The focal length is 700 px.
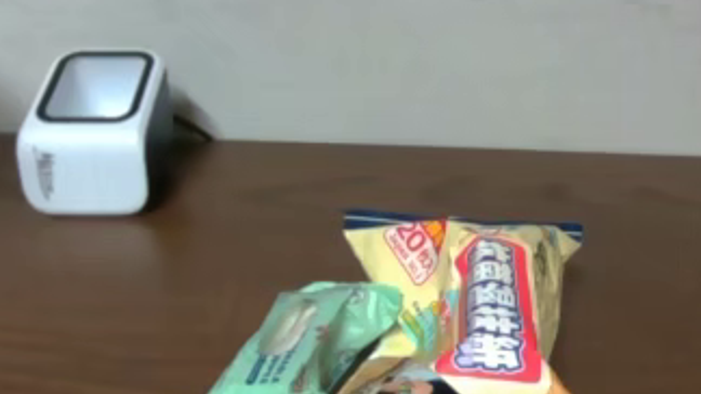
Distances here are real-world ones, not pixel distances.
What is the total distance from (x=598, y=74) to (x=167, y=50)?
356 mm

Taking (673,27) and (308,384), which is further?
(673,27)

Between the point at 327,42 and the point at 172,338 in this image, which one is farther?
the point at 327,42

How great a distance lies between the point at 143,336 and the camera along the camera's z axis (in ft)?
1.278

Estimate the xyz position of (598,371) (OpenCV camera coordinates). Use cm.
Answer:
(12.9, 9.1, 35.2)

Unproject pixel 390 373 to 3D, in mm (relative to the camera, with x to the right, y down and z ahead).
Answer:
(17, 76, 297)

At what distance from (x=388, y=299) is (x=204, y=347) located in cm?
10.9

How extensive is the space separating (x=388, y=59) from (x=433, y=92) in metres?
0.047

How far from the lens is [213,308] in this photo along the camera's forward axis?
1.348ft

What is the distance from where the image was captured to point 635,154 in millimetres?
594

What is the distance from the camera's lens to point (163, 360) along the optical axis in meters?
0.370

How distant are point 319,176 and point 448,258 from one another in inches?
9.55

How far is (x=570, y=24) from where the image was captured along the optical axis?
0.557m

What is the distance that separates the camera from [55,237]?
19.32 inches

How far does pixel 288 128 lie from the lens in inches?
24.55

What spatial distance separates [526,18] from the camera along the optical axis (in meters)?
0.558

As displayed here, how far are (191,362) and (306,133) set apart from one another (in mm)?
295

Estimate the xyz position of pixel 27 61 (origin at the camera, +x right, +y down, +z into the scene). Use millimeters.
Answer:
(-274, -114, 623)

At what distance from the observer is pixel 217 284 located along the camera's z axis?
0.434 meters

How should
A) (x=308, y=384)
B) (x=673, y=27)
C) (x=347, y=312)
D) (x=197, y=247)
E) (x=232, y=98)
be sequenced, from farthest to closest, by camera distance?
1. (x=232, y=98)
2. (x=673, y=27)
3. (x=197, y=247)
4. (x=347, y=312)
5. (x=308, y=384)

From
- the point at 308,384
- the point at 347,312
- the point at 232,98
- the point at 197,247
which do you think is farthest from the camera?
the point at 232,98

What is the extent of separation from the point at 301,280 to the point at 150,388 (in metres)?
0.118
